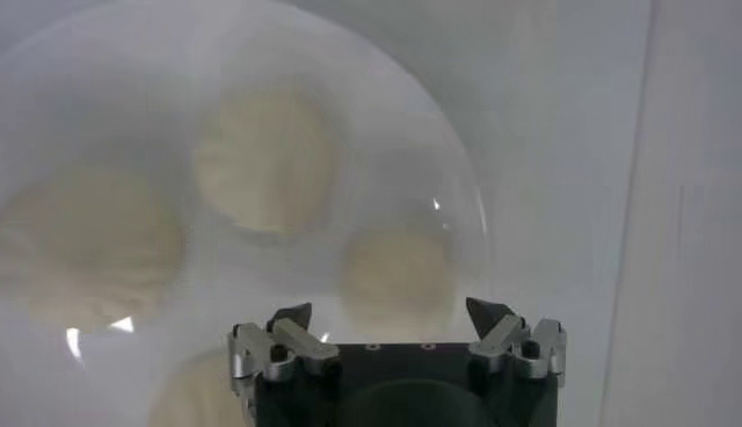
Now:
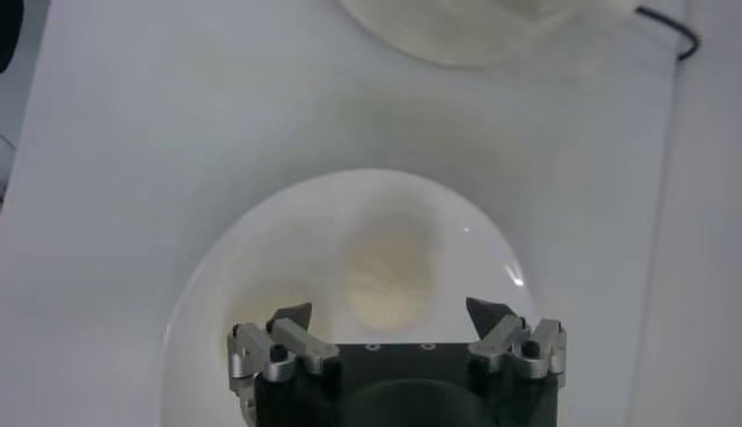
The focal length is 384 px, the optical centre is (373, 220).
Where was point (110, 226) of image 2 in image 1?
out of view
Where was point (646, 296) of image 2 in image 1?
[629, 195]
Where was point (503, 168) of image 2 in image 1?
[436, 19]
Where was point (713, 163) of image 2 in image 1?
[712, 25]
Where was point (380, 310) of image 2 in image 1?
[265, 209]
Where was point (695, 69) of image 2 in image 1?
out of view
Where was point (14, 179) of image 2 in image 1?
out of view
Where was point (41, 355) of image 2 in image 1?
out of view
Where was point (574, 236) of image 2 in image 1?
[537, 115]
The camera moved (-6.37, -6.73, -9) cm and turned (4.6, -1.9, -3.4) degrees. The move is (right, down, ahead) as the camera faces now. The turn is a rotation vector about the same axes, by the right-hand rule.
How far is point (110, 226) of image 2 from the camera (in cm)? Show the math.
Match in image 1: out of view, so can't triangulate
Estimated depth ~ 26.7 cm
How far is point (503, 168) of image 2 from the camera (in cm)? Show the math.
Match in image 1: (436, 19)
Lens distortion: small
Without the rotation = (436, 19) rotated by (-4.6, 1.9, 3.4) degrees = (457, 60)
Shift in y = 60 - 168 = -108 px
Pixels from centre = 60 - 220 = -160 px
Depth = (focal length * move down - pixels from centre * move ahead) / shift = (384 * (-6.73) - (-160) * (-9)) / (-108) = (-2584.32 - 1440) / (-108) = -4024.32 / (-108) = 37.3 cm
